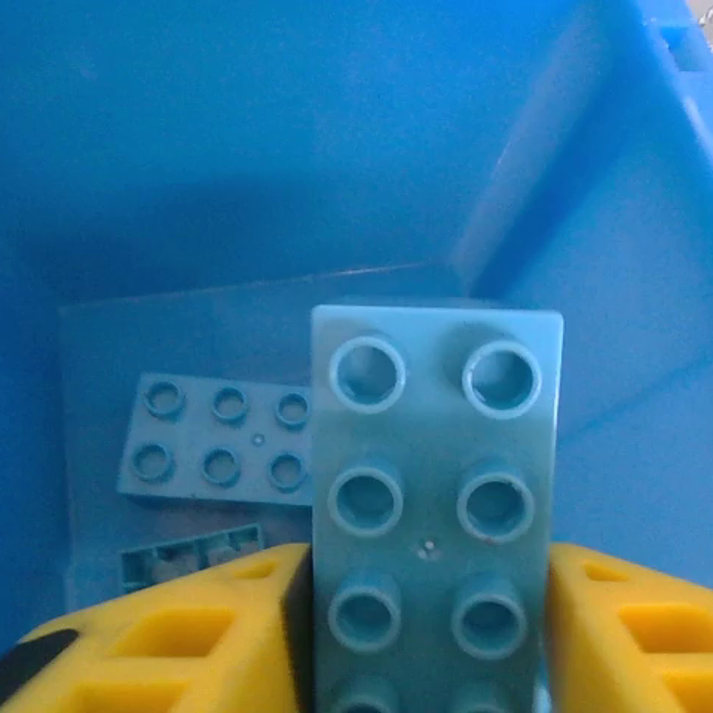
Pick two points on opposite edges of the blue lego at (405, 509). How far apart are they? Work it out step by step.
True span: about 3.1 cm
Opposite edges: (312, 508), (550, 511)
Span in the image = sqrt((550 - 312)^2 + (511 - 508)^2) = 238 px
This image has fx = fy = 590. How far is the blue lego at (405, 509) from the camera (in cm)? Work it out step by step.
Depth = focal length * true span / span in the image = 590 * 3.1 / 238 = 7.7 cm
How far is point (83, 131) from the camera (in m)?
0.112
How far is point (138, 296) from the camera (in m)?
0.171
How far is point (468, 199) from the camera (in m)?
0.167
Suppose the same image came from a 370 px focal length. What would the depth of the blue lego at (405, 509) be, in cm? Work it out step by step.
Depth = focal length * true span / span in the image = 370 * 3.1 / 238 = 4.8 cm
